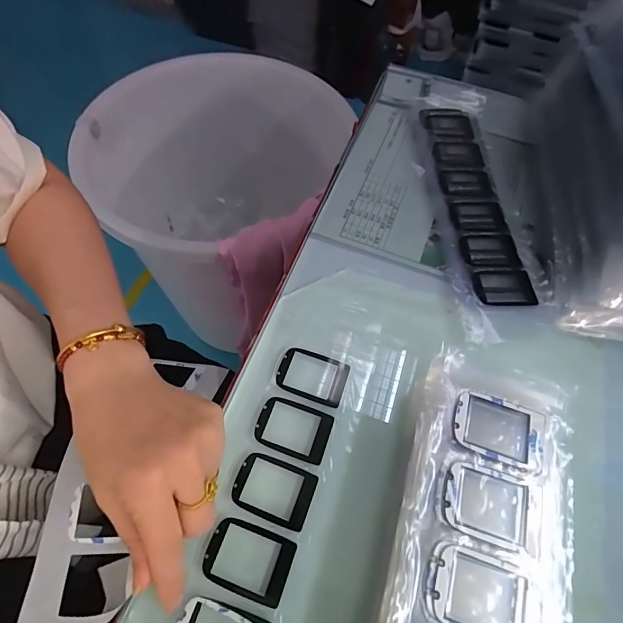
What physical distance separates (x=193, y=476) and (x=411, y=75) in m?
0.517

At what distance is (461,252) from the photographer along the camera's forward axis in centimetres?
36.1

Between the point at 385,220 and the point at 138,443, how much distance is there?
0.285 meters

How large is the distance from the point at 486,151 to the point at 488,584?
15.87 inches

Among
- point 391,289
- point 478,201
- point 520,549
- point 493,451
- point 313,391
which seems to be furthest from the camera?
point 478,201

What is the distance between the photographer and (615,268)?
0.286 meters

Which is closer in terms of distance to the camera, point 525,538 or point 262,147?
point 525,538

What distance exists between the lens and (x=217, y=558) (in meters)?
0.238

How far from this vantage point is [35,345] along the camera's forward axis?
1.043 ft

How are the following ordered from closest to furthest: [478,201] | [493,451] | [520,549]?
[520,549]
[493,451]
[478,201]

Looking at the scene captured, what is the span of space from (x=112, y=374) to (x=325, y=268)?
188 mm

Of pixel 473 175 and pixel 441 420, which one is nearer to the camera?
pixel 441 420

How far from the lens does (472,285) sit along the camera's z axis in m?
0.344

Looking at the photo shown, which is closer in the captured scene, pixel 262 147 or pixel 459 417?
pixel 459 417

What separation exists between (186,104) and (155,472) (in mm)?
877

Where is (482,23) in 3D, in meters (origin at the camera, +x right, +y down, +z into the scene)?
(0.856, -1.441, 1.964)

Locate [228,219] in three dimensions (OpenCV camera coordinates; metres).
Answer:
(-0.236, -0.262, 1.121)

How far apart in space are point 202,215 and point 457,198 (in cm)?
83.3

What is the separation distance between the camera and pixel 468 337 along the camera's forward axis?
1.063 feet

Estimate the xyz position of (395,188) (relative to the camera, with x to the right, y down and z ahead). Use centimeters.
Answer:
(8.6, -12.6, 40.1)

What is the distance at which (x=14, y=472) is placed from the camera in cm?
25.9

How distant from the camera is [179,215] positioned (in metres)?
1.010

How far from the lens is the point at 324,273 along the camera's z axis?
0.346m
